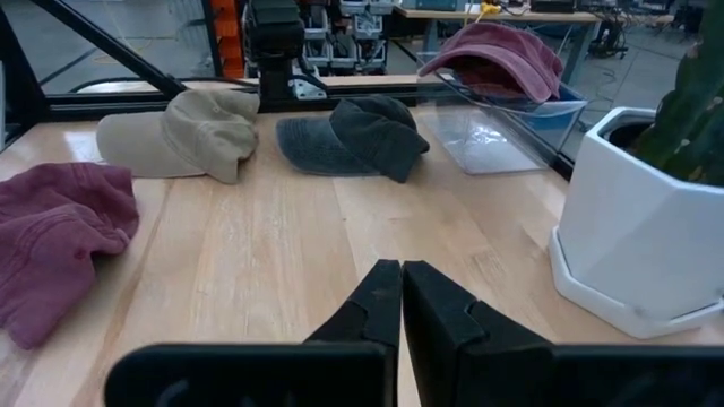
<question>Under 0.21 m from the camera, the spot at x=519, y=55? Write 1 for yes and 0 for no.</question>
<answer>0</answer>
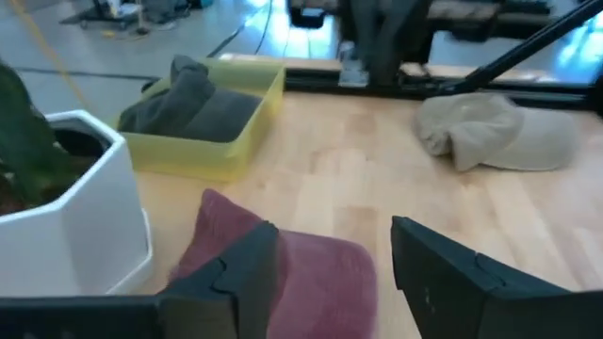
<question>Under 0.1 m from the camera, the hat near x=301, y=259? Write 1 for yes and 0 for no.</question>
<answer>0</answer>
